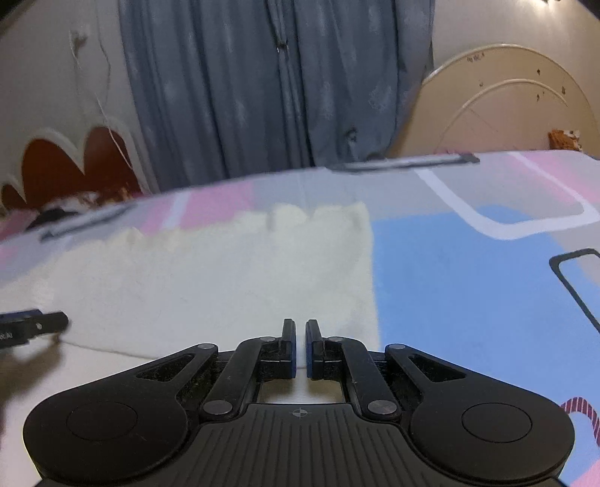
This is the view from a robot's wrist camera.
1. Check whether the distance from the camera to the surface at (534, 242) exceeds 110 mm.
Yes.
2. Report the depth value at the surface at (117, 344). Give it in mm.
180 mm.
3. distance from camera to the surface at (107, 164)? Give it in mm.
1132 mm.
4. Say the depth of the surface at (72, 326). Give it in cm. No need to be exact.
20 cm.
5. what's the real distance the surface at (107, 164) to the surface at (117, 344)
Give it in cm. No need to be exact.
140 cm.
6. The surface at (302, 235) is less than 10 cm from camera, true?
No.
